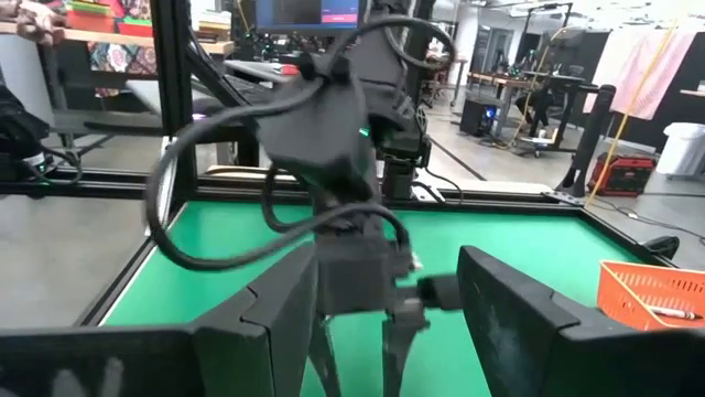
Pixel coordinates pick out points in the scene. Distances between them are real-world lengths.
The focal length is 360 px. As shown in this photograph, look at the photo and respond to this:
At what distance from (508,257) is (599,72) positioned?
4.76m

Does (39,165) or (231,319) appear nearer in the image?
(231,319)

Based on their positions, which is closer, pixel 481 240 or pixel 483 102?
pixel 481 240

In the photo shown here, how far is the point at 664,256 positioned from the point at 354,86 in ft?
2.04

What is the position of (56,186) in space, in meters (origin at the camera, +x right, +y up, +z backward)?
(-0.466, 0.021, -0.552)

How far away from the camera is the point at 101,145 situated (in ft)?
9.95

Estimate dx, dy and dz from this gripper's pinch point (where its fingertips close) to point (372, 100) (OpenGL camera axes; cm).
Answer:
(0.4, 10.5, -20.1)

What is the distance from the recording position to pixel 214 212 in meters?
0.56

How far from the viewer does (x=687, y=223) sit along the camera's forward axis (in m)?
2.90

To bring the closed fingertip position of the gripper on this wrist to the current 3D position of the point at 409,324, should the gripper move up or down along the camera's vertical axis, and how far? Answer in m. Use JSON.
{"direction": "down", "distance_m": 0.076}

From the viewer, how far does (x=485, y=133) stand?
4800mm

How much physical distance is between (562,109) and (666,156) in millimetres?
1245

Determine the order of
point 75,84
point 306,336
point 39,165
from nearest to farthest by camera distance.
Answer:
1. point 306,336
2. point 39,165
3. point 75,84

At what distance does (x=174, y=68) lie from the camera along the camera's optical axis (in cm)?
50.4

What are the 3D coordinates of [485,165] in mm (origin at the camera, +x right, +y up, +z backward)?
(1348, 357, -3718)

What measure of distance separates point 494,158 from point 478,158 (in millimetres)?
199

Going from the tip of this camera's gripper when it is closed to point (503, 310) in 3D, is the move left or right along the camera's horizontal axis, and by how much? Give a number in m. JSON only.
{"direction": "right", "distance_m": 0.022}

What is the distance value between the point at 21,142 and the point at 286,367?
664mm

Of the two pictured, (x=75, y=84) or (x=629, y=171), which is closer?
(x=75, y=84)

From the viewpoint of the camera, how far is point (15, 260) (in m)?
1.62

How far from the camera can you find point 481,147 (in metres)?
4.34

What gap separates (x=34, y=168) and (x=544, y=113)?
16.316 ft

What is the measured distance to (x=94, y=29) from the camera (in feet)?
6.48

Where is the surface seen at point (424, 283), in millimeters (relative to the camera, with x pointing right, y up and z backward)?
(55, -67, -286)

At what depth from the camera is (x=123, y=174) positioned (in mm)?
603

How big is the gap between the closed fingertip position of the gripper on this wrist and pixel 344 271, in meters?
0.13

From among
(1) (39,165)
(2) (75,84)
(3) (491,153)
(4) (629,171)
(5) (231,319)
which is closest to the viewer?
(5) (231,319)
